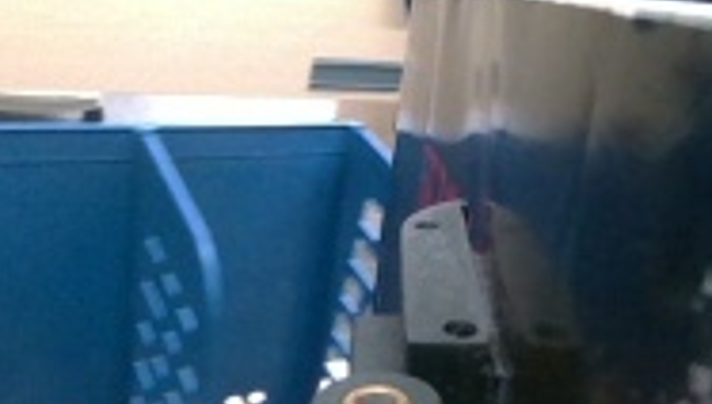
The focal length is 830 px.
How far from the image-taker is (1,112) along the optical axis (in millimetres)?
1962

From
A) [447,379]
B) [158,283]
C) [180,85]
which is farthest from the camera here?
[180,85]

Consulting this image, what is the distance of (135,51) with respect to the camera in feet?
5.088

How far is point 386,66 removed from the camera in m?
1.776

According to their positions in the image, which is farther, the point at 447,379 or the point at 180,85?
the point at 180,85

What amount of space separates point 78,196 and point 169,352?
6.4 centimetres

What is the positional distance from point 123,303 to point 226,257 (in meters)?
0.042

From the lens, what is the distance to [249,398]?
1.230ft

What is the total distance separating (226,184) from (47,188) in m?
0.063

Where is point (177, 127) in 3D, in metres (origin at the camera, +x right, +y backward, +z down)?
(-0.061, -0.292, -0.026)

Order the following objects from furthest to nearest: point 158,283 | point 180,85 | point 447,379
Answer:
point 180,85 → point 158,283 → point 447,379

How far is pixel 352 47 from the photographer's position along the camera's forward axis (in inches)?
67.57

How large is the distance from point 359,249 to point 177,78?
1.354 m

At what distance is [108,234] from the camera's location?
0.300 metres

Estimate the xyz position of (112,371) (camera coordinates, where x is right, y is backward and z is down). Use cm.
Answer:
(-9.6, -33.3, 6.8)

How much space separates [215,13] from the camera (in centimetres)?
156.2

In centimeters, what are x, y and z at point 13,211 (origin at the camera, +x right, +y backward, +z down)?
(-11.3, -27.9, 0.3)

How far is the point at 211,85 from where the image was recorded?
164.9cm

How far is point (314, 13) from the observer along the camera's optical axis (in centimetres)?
164.4

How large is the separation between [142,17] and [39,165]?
1311mm

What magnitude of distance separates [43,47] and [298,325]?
4.185 feet

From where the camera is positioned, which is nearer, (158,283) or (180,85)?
(158,283)
